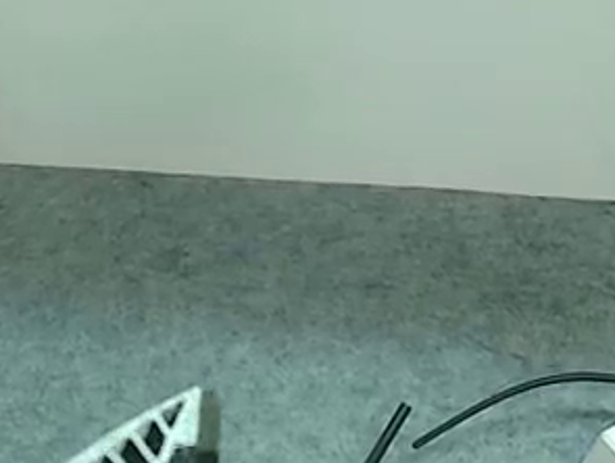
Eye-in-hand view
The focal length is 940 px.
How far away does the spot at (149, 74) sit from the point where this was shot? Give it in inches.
19.8
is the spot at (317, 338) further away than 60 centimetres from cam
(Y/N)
N
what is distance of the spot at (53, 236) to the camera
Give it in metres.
0.513
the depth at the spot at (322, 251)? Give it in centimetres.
49.0
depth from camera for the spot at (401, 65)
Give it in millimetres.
464
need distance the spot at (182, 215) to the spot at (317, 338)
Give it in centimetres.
11.4
